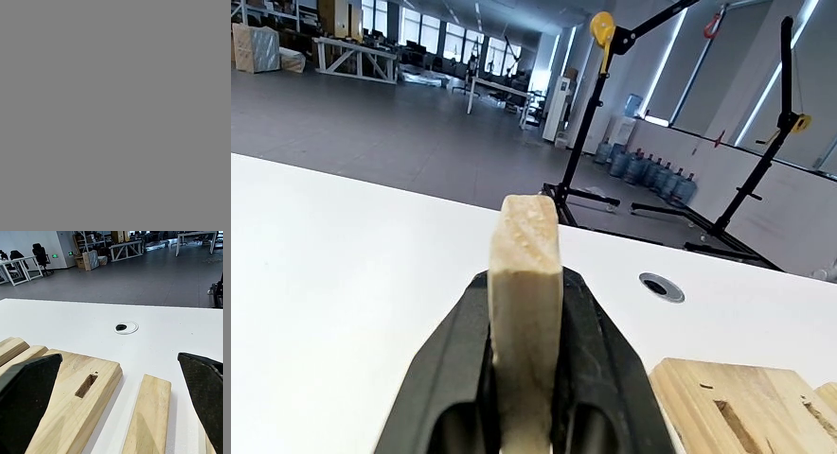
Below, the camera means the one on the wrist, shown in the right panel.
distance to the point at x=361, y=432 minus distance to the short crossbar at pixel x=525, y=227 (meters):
0.081
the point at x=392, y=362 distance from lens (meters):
0.187
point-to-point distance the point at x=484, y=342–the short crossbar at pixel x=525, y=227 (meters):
0.027
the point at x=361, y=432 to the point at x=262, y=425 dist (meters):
0.047
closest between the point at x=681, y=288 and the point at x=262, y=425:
point at x=262, y=425
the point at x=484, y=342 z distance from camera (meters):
0.062
